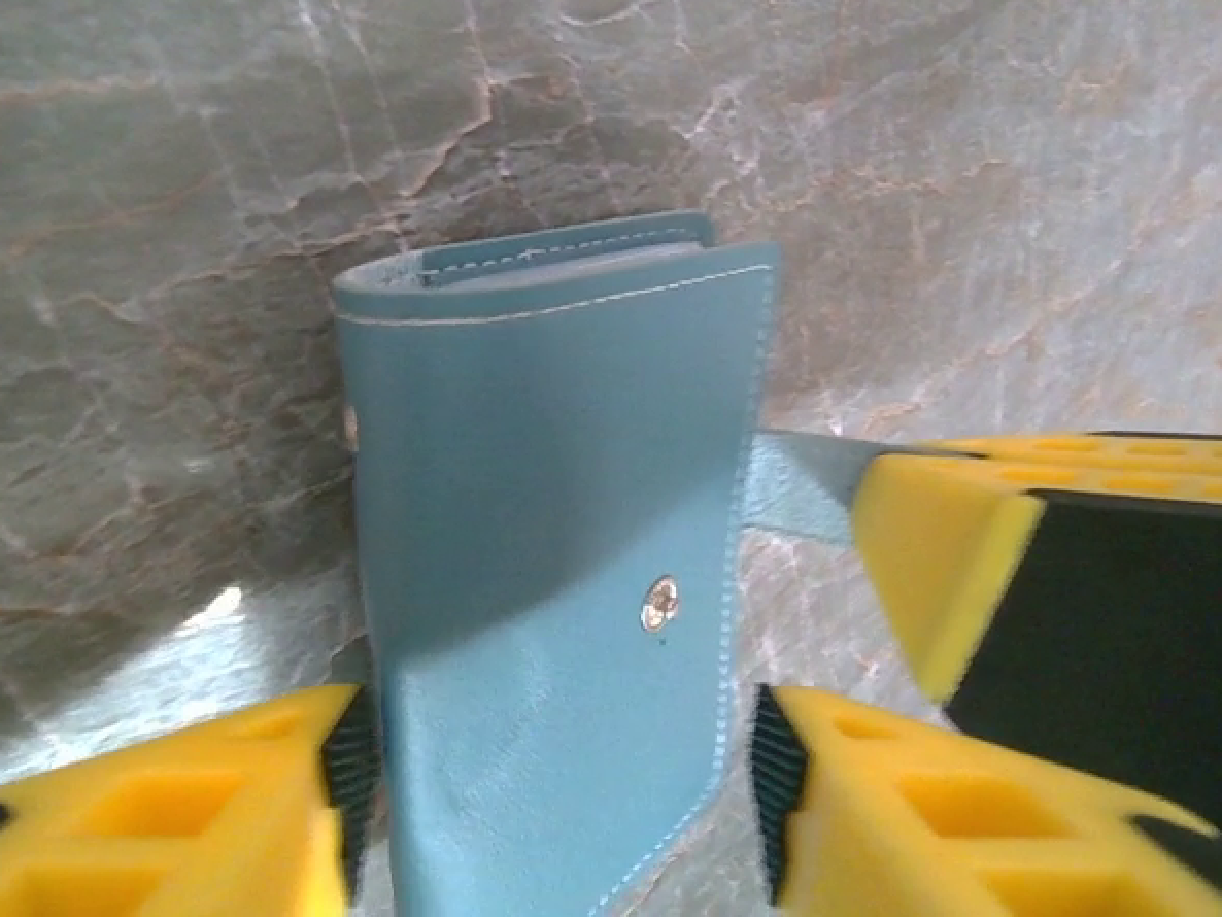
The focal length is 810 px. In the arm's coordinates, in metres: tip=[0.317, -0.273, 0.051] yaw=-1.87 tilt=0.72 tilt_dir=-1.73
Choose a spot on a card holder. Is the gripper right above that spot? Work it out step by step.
Card holder: at (545, 549)
Where the gripper would land: (496, 671)
Gap right in the image ≈ 0.008 m
Gap up in the image ≈ 0.014 m
Image right, in the arm's axes = (cos(yaw), sin(yaw)) = (cos(-1.87), sin(-1.87)) = (-0.295, -0.956)
Image up, in the arm's axes = (-sin(yaw), cos(yaw)) = (0.956, -0.295)
Move = gap right × image right + gap up × image up = 0.008 × (-0.295, -0.956) + 0.014 × (0.956, -0.295) = (0.011, -0.012) m
New position = tip + move = (0.317, -0.273) + (0.011, -0.012) = (0.328, -0.285) m
Distance to move = √(0.011² + (-0.012)²) = 0.016 m
Lined up (within 0.02 m)? 0.016 < 0.02, so yes
